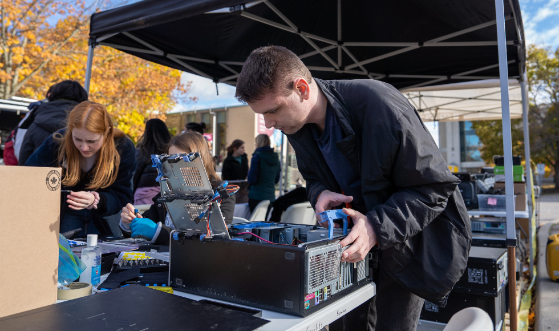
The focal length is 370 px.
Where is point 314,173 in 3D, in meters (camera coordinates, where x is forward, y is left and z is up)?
(1.56, -0.15, -0.03)

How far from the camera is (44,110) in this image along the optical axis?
2834mm

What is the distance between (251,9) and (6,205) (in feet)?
8.91

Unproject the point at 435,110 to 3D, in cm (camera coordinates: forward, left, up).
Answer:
(728, -307, 107)

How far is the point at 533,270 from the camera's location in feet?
13.9

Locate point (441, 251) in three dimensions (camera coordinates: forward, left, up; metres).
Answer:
(1.25, -0.55, -0.29)

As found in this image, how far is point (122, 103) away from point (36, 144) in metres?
8.58

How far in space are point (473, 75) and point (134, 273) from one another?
185 inches

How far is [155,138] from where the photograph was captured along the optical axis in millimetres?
3438

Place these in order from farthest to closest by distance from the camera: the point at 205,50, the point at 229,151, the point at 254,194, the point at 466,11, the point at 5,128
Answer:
the point at 5,128, the point at 229,151, the point at 254,194, the point at 205,50, the point at 466,11

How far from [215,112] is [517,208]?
865 inches

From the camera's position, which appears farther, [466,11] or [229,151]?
[229,151]

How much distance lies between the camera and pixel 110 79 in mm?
10250

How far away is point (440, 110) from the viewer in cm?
741

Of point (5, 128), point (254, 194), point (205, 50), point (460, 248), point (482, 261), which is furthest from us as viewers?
point (5, 128)

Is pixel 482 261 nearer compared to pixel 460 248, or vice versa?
pixel 460 248

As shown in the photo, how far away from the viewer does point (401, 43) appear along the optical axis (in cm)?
381

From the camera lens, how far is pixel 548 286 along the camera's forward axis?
370 centimetres

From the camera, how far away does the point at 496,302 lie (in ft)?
8.05

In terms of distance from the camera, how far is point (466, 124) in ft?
112

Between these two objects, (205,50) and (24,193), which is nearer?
(24,193)

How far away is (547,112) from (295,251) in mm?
22781

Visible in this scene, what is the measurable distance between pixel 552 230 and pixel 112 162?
671 cm
